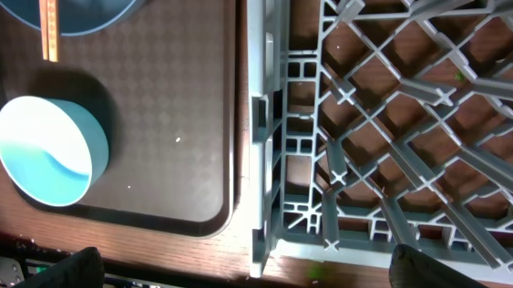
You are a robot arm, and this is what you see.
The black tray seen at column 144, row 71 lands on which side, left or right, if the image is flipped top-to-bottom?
left
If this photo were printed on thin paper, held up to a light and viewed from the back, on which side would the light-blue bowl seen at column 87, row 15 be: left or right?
right
